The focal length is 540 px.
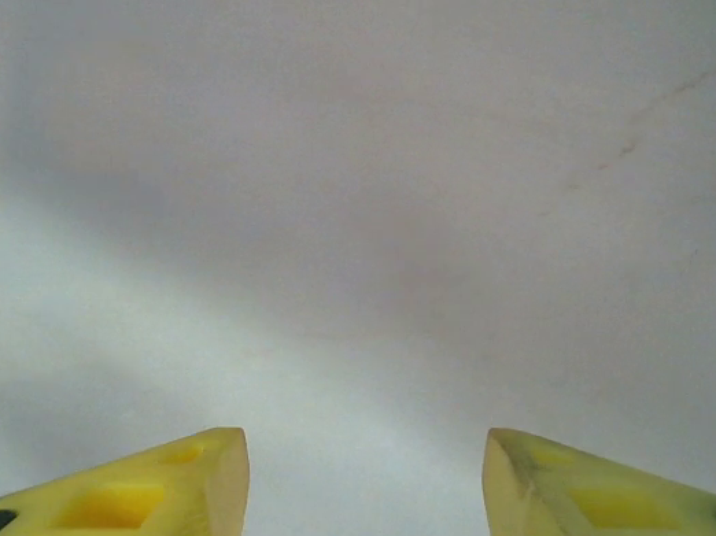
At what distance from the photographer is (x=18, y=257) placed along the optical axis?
1.087 feet

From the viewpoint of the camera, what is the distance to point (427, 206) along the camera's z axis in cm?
19.1

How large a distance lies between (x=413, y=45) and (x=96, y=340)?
0.744 ft

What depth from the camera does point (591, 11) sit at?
0.527 ft

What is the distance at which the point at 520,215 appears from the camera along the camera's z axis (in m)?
0.175

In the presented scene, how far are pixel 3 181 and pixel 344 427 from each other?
0.908 feet

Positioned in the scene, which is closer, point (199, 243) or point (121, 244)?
point (199, 243)

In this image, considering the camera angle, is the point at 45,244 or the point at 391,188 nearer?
the point at 391,188

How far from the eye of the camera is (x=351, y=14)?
0.203 metres

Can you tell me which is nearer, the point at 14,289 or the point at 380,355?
the point at 380,355

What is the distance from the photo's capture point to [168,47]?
254 mm

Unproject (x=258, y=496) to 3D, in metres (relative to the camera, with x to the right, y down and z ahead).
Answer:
(-0.044, 0.101, 0.239)

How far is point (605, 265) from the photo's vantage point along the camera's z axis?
0.163 metres

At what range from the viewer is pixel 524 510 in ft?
0.239

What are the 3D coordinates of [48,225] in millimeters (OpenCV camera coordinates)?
(-181, -25, 312)

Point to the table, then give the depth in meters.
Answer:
(361, 178), 0.204 meters

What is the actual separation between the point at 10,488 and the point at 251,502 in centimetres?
21.3

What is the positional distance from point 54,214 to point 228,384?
15.7 centimetres
